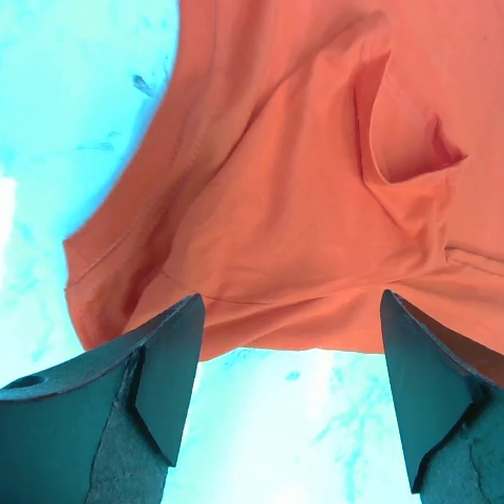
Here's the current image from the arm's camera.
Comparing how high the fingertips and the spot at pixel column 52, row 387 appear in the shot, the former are higher.
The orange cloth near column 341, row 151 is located 14 centimetres from the end effector's fingertips.
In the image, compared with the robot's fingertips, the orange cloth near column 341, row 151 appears higher.
